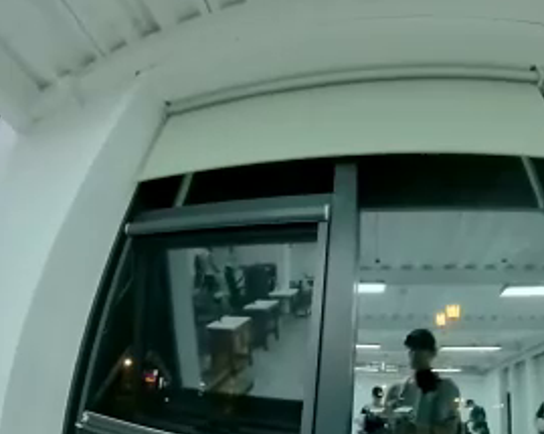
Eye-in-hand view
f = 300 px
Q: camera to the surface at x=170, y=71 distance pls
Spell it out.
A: One hundred forty-six centimetres
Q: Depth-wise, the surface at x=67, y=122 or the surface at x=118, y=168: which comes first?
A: The surface at x=118, y=168
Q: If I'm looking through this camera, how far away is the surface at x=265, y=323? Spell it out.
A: Eighty-eight centimetres
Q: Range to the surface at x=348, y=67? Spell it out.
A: One hundred thirty centimetres
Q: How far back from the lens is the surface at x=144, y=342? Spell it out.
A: One hundred centimetres
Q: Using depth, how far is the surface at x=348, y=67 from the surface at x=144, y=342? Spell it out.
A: One hundred thirty-eight centimetres
